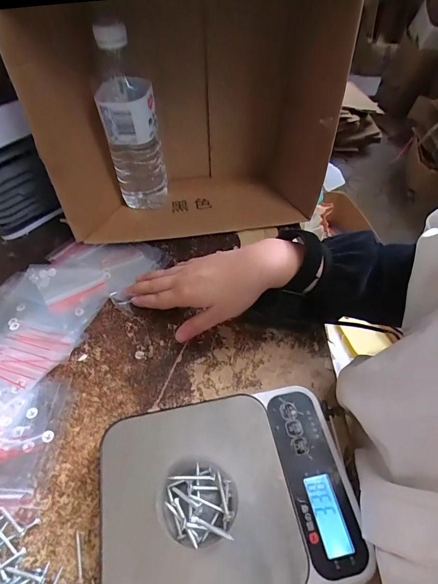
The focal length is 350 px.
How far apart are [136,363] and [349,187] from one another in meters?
1.90

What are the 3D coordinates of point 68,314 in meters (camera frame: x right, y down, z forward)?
(-0.171, 0.025, 0.395)

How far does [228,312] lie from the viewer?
0.35m

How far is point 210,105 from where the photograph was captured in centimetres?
45.5

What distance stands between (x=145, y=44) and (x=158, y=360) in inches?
16.63

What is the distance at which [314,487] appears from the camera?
0.28m

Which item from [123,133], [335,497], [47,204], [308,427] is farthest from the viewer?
[47,204]

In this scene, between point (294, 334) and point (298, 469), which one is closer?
point (298, 469)

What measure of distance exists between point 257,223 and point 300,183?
0.252 feet

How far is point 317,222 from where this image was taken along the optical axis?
0.71 meters

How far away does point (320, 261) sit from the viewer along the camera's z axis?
1.107 feet

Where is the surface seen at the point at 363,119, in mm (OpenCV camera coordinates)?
(881, -1059, 2123)

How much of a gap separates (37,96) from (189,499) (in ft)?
1.24

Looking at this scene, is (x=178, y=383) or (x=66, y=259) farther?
(x=66, y=259)

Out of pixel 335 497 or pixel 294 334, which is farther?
pixel 294 334

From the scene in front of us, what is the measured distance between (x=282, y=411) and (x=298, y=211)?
11.23 inches

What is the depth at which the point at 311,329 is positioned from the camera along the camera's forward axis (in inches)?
14.99

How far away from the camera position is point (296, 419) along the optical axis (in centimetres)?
30.8

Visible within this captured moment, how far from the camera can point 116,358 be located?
366mm

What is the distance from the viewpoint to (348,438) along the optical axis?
12.48 inches

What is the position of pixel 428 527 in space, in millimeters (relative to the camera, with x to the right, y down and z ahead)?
(114, 128, 188)

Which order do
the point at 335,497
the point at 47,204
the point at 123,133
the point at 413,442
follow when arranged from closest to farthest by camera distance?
1. the point at 413,442
2. the point at 335,497
3. the point at 123,133
4. the point at 47,204

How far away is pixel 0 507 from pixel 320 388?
0.30 meters
